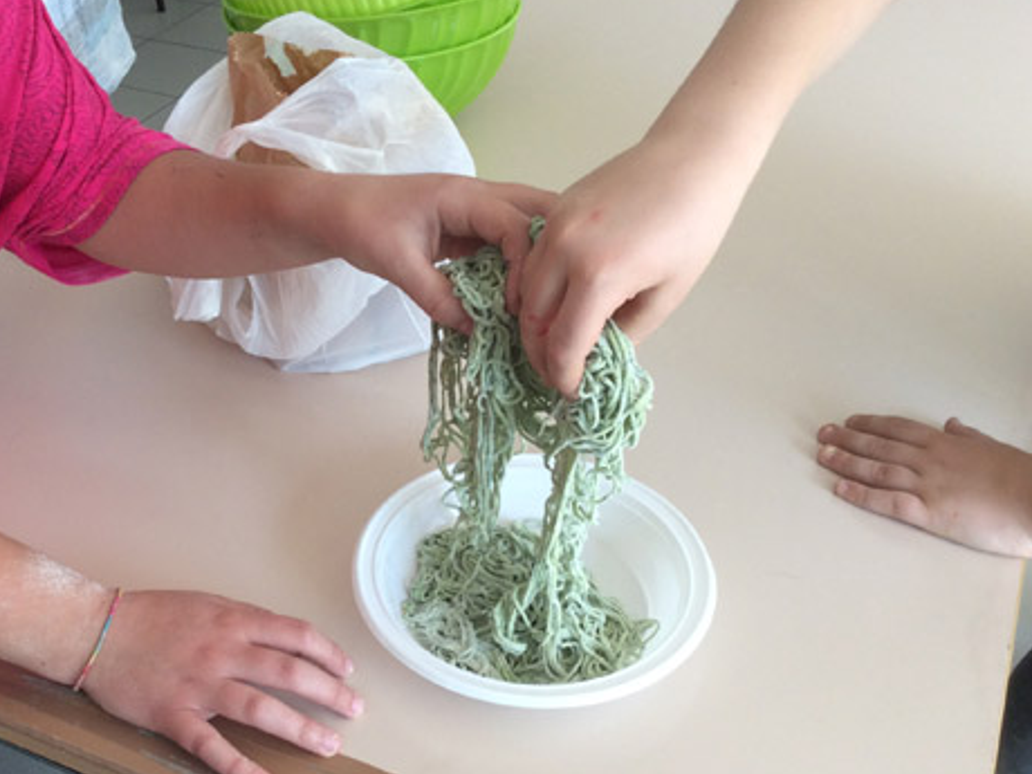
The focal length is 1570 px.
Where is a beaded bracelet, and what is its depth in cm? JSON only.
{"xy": [99, 640], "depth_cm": 83.5}
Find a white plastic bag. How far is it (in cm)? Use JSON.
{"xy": [342, 142], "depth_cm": 103.3}
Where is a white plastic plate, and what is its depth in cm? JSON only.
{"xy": [613, 559], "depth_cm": 91.1}
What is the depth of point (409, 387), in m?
1.006
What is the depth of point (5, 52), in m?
0.973
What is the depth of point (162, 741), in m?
0.819
